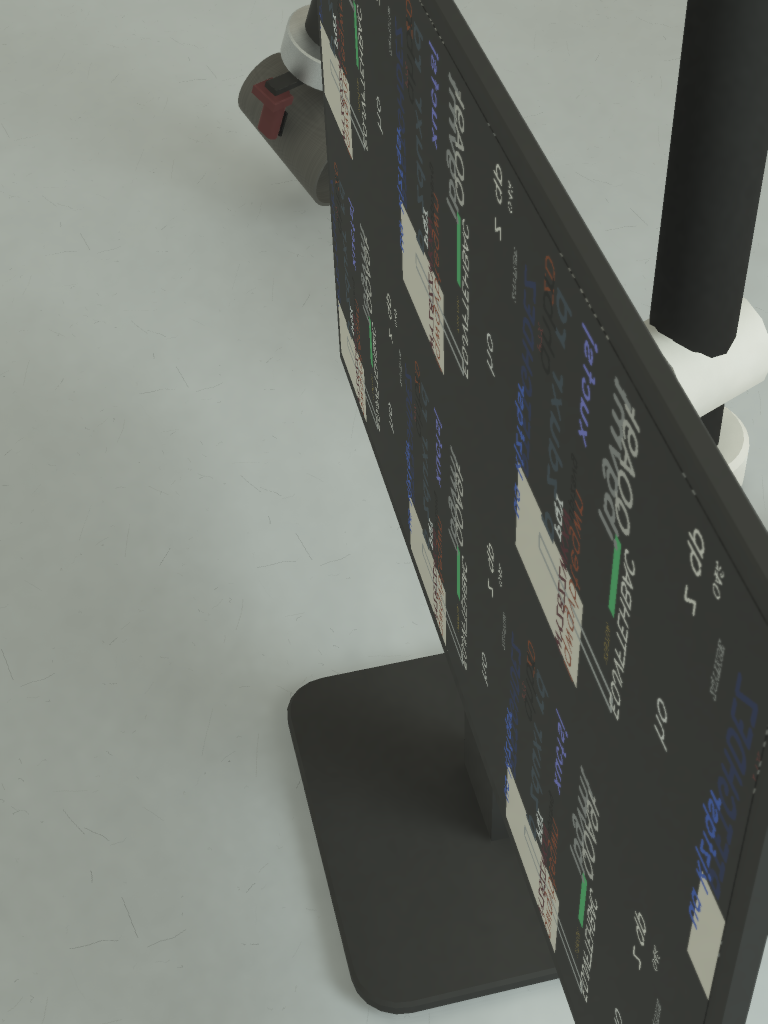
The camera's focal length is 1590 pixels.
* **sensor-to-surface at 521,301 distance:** 0.546 meters
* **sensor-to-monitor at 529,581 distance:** 0.612 meters
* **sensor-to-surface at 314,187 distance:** 1.236 meters
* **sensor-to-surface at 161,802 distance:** 0.896 meters
